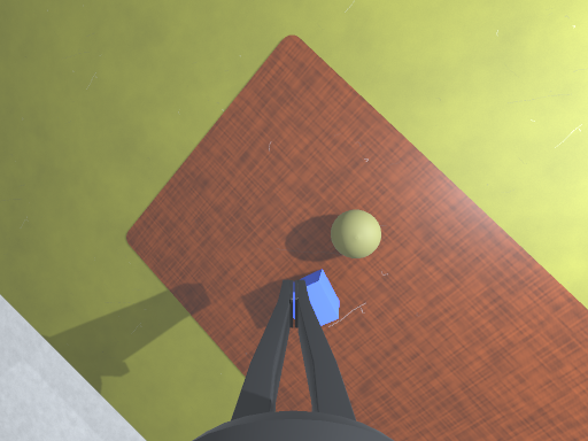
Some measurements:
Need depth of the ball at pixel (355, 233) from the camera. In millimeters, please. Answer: approximately 172 mm
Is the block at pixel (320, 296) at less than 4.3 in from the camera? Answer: no
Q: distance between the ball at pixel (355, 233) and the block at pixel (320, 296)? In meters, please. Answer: approximately 0.059 m
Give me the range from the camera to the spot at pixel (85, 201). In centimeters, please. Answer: approximately 27.1 cm
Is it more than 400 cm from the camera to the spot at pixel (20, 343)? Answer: no
